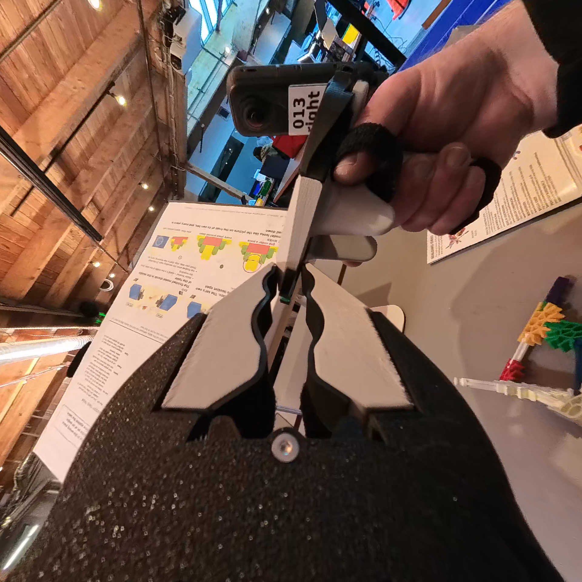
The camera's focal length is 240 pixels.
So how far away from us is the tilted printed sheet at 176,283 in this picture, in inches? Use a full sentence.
Seen from the camera, the tilted printed sheet at 176,283 lies at a depth of 14.8 inches.
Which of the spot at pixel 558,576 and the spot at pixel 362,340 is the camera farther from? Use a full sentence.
Comparing the spot at pixel 362,340 and the spot at pixel 558,576, the more distant object is the spot at pixel 362,340.
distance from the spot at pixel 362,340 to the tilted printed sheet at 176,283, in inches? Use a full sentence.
The spot at pixel 362,340 and the tilted printed sheet at 176,283 sit about 14.0 inches from each other.
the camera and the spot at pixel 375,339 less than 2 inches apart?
No.
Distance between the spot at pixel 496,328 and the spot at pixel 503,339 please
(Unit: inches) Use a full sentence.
The spot at pixel 496,328 and the spot at pixel 503,339 sit about 0.5 inches from each other.
